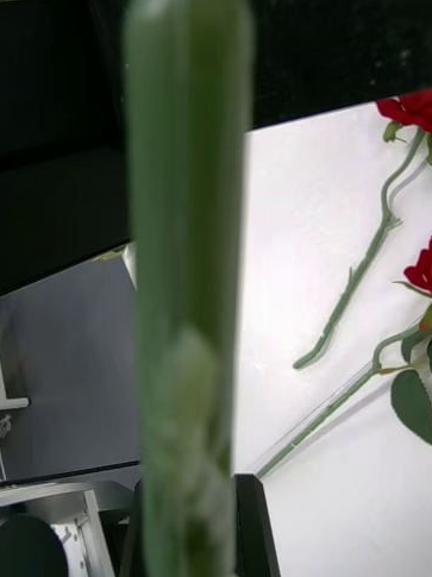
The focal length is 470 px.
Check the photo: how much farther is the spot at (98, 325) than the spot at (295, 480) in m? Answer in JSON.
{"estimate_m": 1.88}

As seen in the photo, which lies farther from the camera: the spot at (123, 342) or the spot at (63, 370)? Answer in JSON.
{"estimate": "spot at (63, 370)"}

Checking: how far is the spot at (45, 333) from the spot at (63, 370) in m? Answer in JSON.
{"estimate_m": 0.35}

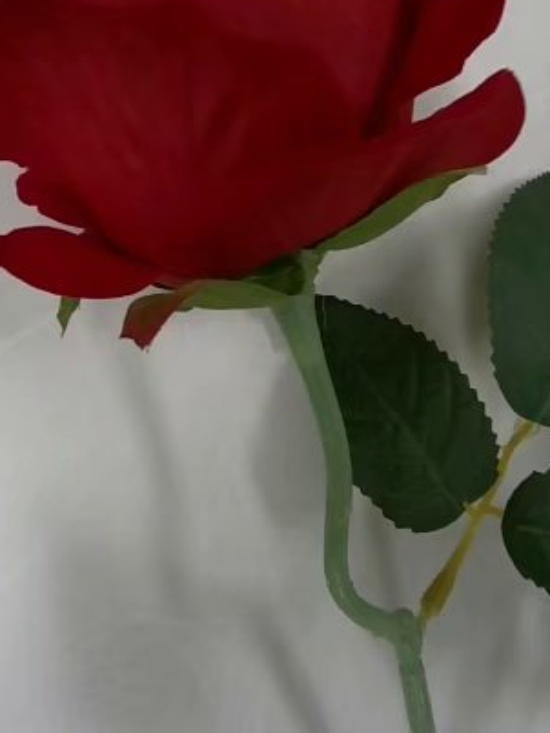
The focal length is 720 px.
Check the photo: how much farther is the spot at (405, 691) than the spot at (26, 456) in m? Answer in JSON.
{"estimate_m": 0.04}

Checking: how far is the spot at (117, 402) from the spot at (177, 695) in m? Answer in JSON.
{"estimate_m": 0.07}

